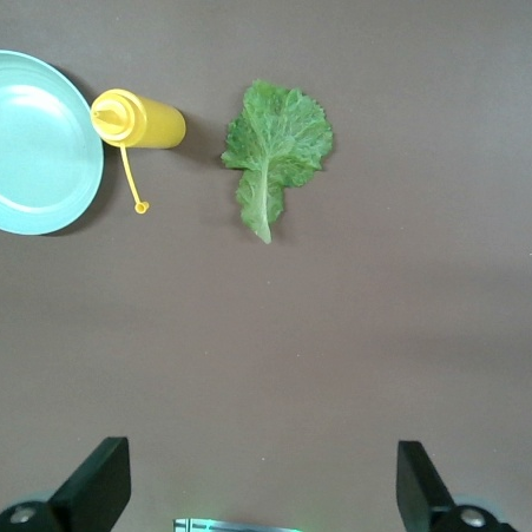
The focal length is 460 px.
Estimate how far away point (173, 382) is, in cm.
62.2
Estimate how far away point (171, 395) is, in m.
0.628
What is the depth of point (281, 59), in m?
0.501
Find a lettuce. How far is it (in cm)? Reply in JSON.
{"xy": [274, 149], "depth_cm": 50.7}
